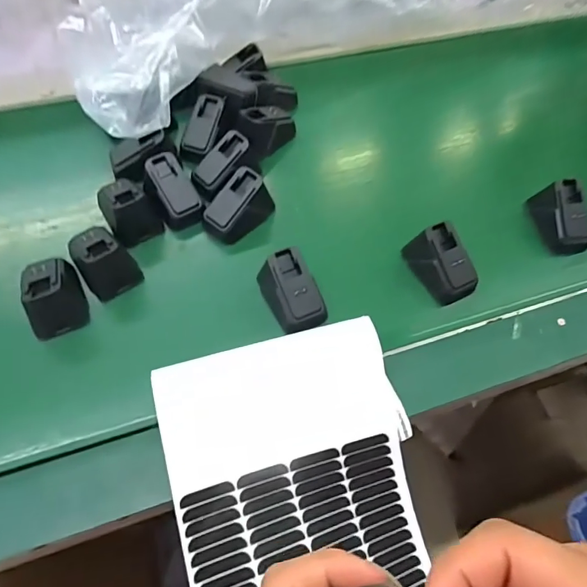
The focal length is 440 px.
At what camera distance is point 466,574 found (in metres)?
0.143

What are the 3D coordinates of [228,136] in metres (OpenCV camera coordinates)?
(-0.065, -0.158, 0.444)

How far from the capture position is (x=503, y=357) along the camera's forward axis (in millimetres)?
392

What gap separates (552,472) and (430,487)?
281 millimetres

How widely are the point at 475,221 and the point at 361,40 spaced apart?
79.6cm

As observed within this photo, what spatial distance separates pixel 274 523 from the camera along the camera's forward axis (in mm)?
304

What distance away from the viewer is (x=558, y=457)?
101.0cm

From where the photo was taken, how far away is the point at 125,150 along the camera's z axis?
443 millimetres

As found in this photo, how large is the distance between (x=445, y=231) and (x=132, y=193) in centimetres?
28.3

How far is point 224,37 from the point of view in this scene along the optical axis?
492mm

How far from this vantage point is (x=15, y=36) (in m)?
0.588

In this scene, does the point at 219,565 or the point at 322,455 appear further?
the point at 322,455

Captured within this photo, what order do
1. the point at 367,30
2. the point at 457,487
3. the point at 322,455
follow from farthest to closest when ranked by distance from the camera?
1. the point at 457,487
2. the point at 367,30
3. the point at 322,455

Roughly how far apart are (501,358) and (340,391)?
0.163m

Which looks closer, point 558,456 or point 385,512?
point 385,512

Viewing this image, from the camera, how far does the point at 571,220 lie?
41.7 centimetres

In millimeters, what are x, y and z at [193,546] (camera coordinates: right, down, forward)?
(-65, 164, 286)

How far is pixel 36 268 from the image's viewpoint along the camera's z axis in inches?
14.40

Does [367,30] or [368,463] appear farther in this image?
[367,30]

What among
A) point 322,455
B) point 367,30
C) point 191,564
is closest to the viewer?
point 191,564

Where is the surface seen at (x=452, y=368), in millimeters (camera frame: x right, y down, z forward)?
(154, 73, 427)

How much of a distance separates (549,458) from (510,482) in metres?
0.110

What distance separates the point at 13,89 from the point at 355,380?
23.77 inches
